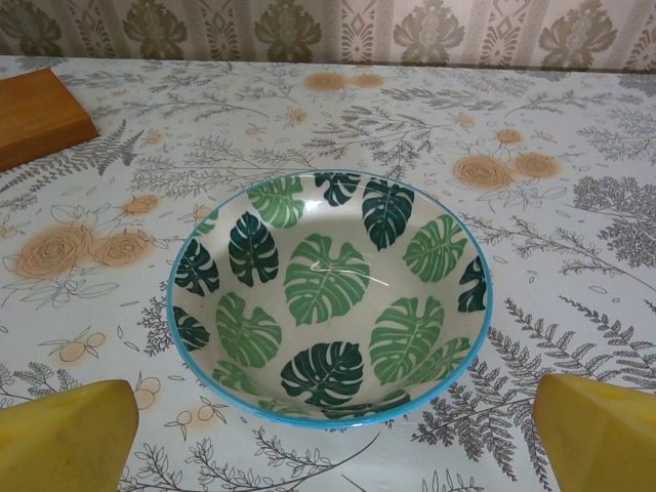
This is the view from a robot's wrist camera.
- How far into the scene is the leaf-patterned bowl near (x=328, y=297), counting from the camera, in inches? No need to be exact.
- 8 in
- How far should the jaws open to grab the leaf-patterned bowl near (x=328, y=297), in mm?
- 117 mm
